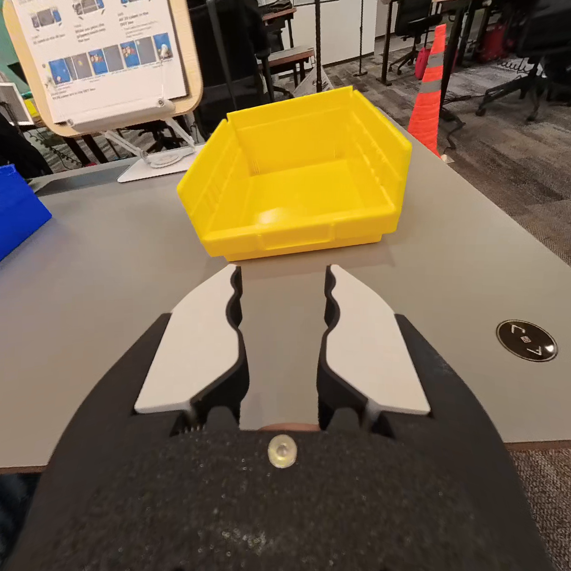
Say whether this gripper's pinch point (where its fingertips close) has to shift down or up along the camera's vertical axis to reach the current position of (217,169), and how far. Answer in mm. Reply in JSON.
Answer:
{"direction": "up", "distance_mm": 144}

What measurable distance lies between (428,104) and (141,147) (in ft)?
12.23

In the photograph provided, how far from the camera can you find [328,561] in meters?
0.04

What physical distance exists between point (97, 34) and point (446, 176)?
65.0 cm

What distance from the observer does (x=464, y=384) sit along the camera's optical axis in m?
0.07

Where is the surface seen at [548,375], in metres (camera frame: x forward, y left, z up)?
(0.161, -0.177, -0.061)

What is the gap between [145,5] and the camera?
1.362ft

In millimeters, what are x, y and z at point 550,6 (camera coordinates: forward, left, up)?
(1568, -1733, 1828)

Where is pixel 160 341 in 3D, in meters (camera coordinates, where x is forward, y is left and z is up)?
(0.078, 0.041, -0.018)

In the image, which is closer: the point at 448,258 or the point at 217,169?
the point at 448,258

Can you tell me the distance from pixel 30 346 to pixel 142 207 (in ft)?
0.96

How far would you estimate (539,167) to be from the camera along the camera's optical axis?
1.46 metres

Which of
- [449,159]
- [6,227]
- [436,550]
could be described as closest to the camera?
[436,550]

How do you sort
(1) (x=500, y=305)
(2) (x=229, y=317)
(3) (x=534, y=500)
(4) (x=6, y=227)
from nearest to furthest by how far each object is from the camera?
(2) (x=229, y=317) < (1) (x=500, y=305) < (4) (x=6, y=227) < (3) (x=534, y=500)

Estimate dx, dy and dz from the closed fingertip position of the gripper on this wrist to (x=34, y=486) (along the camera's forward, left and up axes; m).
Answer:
(0.110, 0.265, -0.223)

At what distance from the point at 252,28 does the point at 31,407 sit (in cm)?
201.6

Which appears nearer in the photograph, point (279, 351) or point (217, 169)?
point (279, 351)

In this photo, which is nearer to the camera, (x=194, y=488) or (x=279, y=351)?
(x=194, y=488)

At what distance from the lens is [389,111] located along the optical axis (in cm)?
266.1

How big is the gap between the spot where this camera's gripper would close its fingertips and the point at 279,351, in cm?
9.4

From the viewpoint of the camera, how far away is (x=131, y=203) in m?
0.49

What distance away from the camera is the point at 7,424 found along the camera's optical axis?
207 millimetres

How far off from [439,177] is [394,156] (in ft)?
0.58

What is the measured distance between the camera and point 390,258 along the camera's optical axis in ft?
0.85

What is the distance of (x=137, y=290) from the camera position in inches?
11.70

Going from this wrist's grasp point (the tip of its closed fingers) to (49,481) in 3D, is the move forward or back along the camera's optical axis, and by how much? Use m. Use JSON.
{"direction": "back", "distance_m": 0.095}

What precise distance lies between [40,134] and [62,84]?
165.29 inches
